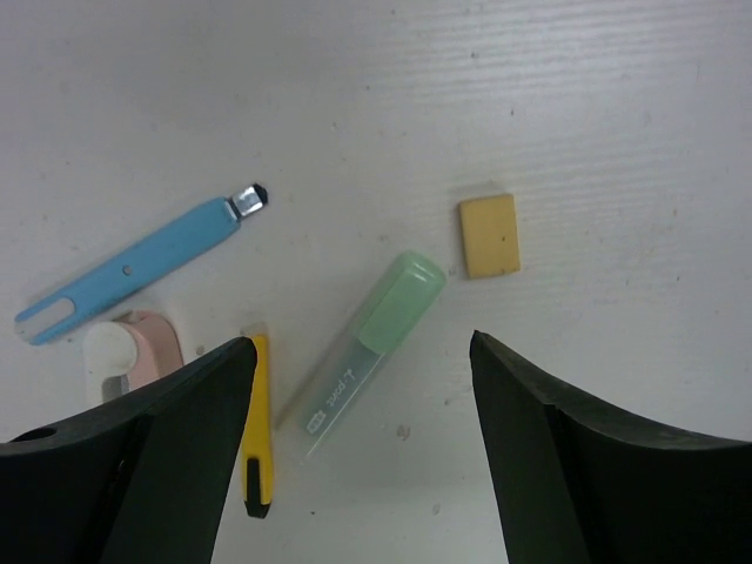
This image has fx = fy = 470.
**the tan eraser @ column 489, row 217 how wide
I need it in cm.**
2.2 cm

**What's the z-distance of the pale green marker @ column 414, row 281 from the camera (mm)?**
200 mm

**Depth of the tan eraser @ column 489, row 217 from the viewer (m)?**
0.195 m

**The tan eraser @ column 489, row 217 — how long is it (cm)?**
3.3 cm

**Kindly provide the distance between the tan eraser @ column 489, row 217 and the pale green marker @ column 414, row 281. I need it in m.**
0.041 m

